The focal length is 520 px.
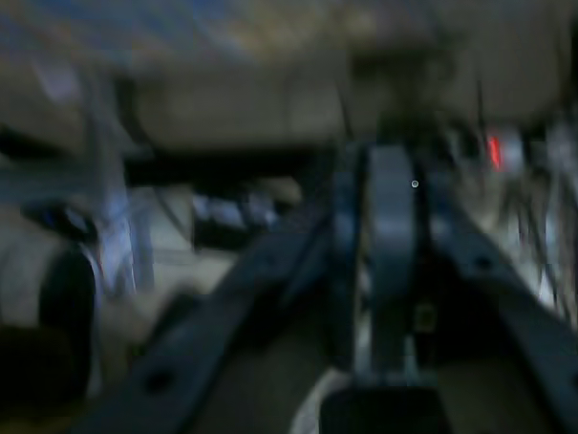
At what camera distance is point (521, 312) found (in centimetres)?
7.0

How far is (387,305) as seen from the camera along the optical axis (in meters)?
0.10

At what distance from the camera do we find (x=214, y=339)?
2.85 inches

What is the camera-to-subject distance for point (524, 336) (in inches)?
2.58

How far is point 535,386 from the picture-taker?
0.06 m

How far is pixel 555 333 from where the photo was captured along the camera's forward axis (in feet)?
0.21

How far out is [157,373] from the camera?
0.223ft
